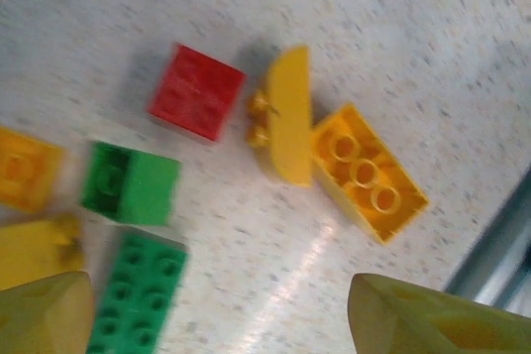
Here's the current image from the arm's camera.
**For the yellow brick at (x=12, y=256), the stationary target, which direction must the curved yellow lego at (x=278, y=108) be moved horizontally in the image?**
left

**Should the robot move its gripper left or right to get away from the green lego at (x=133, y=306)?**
right

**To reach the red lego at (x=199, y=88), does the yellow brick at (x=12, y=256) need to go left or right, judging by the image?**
right

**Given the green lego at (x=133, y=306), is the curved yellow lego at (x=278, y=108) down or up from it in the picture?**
up

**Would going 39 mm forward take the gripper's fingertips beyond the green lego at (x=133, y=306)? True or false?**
false

